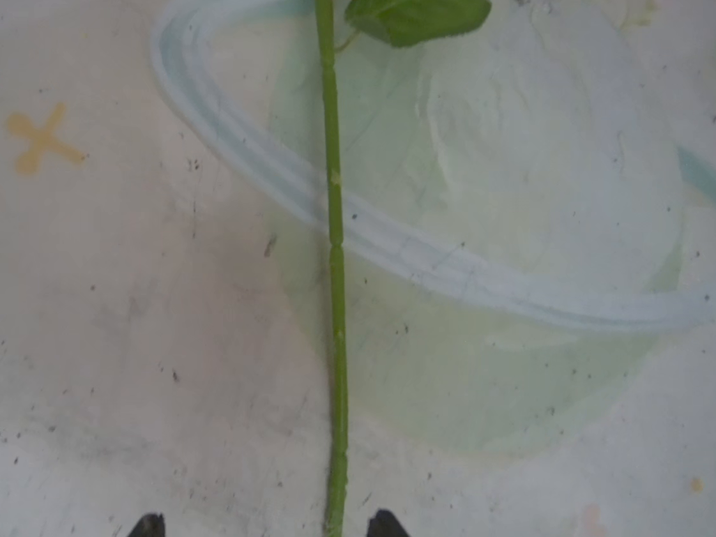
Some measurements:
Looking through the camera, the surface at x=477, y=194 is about 7 inches away.
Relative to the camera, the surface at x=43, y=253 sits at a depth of 5 inches.
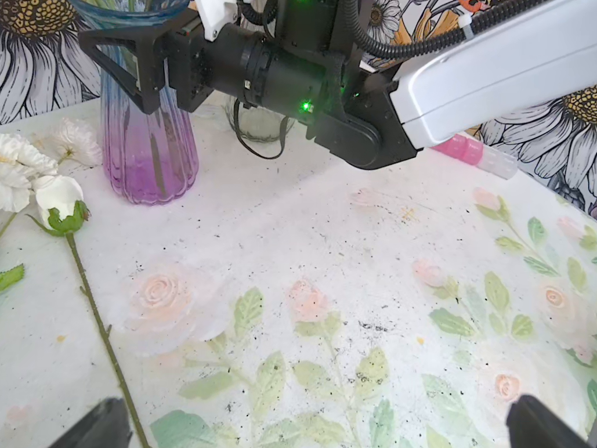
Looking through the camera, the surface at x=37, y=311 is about 15 inches away.
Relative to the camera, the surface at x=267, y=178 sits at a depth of 21 inches.
